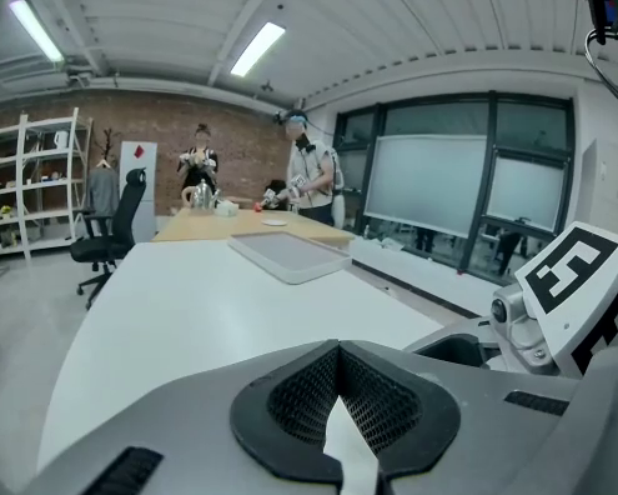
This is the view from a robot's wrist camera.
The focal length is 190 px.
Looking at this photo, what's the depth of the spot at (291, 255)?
59.6 cm
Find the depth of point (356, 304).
37.9 cm
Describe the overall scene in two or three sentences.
A wide-angle view shows an indoor workspace with a brick wall, large dark-framed windows and strip lights on the ceiling. Two people stand at the far end of a white and wooden table surface, with shelving off to the left. Dark gripper fingers fill the bottom of the view.
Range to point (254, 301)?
35.8 cm
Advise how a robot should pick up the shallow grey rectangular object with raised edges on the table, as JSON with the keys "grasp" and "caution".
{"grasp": "Pinch the raised rim at the middle of one side, or use two grippers on opposite sides.", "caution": "Keep it level and lift slowly so that it does not tip or slip."}
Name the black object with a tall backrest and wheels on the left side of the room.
It is a black office swivel chair.
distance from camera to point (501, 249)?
142.4 cm
